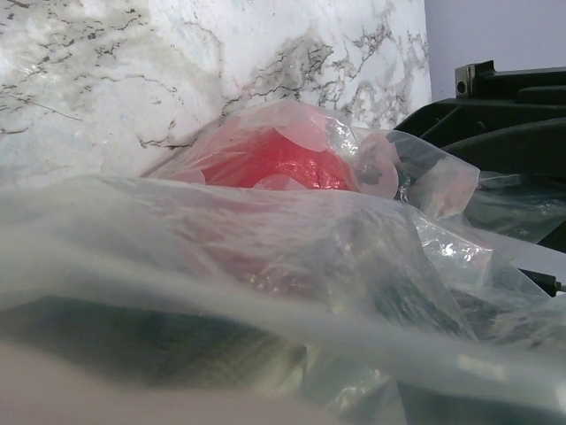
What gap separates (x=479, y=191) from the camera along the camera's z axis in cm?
14.5

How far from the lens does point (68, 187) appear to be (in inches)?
4.63

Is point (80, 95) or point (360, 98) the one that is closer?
point (80, 95)

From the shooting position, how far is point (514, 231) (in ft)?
0.470

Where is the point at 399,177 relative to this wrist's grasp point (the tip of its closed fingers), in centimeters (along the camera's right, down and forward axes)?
(5.7, -3.6, 0.4)

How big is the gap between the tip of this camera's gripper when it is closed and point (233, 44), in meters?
0.116

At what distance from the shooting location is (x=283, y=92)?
0.718 feet

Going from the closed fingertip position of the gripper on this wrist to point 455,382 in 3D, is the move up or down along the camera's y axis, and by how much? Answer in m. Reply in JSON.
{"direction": "down", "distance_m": 0.017}

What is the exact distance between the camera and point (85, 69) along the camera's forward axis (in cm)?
12.3

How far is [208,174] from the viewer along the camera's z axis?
129 millimetres

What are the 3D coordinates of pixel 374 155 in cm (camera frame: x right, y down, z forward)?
(4.1, -2.8, 15.8)

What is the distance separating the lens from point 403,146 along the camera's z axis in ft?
0.517

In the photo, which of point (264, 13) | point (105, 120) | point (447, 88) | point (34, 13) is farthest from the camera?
point (447, 88)

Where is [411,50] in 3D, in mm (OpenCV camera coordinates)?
(157, -206, 427)

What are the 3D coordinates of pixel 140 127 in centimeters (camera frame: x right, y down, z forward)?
(-5.9, -3.7, 14.1)

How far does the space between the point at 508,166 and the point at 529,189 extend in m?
0.013

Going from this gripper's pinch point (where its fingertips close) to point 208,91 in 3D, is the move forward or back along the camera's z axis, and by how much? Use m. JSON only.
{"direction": "forward", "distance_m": 0.020}

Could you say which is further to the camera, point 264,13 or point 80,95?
point 264,13

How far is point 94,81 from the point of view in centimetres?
12.5

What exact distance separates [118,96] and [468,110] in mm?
156

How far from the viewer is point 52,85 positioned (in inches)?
4.51

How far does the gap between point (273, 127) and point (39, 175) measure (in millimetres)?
83

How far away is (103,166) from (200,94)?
60 mm

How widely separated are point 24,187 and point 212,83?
3.79 inches

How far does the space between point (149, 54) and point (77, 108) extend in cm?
4.0

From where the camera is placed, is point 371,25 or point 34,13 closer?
point 34,13

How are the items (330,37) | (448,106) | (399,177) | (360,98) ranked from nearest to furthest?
(399,177)
(448,106)
(330,37)
(360,98)
